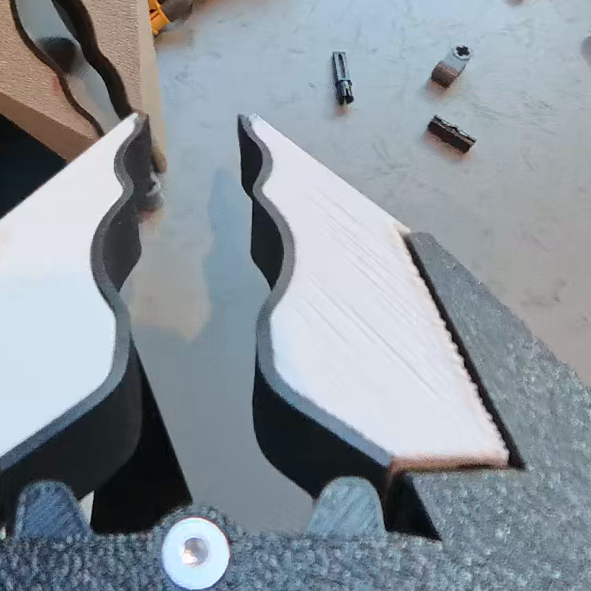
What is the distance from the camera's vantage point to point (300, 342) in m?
0.081

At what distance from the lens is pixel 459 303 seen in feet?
0.297

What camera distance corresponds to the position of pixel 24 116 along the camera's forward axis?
14.7 centimetres

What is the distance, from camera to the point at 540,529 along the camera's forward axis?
0.068 m

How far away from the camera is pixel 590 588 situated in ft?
0.212

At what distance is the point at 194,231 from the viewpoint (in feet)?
0.594
